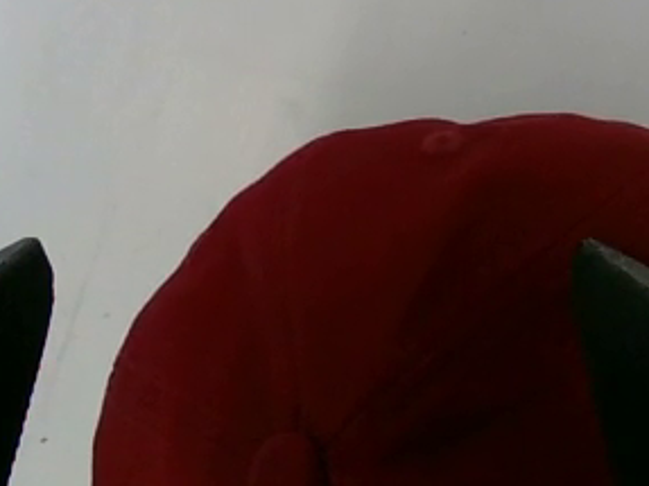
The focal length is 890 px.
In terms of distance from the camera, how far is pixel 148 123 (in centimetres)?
49.6

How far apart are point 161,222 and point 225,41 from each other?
10.8 centimetres

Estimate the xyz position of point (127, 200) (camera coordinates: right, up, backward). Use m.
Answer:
(-0.110, 0.025, -0.489)

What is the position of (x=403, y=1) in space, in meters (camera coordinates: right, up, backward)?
(0.041, 0.129, -0.458)

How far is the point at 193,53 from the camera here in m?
0.496

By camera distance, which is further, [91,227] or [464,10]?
[91,227]

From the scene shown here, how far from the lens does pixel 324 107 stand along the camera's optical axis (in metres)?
0.460

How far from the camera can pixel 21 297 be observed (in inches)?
5.31

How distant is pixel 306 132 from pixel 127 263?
0.121 m

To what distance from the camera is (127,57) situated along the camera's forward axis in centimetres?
51.1

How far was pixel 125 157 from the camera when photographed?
49.5 centimetres

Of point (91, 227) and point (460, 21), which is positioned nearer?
point (460, 21)

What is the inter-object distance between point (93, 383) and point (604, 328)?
1.242ft

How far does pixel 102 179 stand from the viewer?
1.631 ft

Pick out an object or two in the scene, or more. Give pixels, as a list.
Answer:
- red cap (491, 374)

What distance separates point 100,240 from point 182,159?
0.210 feet

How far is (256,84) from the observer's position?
47.7cm
